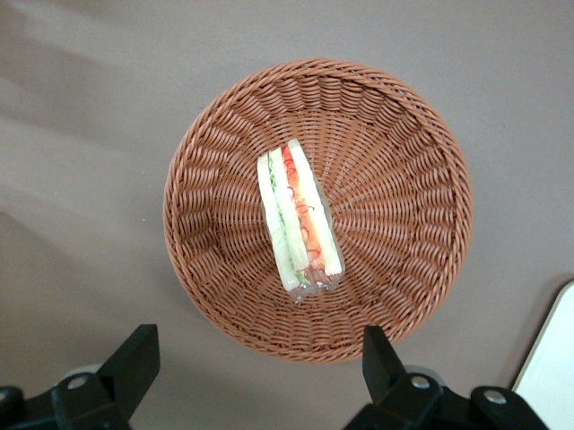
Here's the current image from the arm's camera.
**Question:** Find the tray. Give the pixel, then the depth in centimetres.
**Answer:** (552, 366), 40.0 cm

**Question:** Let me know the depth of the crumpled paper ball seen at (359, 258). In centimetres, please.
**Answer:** not in this picture

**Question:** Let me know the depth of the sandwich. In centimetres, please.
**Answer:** 27.9

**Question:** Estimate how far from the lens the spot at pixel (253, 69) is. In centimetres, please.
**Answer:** 36.6

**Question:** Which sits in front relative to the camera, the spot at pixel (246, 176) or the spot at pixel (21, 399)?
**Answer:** spot at pixel (21, 399)

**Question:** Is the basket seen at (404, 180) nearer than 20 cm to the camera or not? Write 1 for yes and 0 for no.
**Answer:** 0

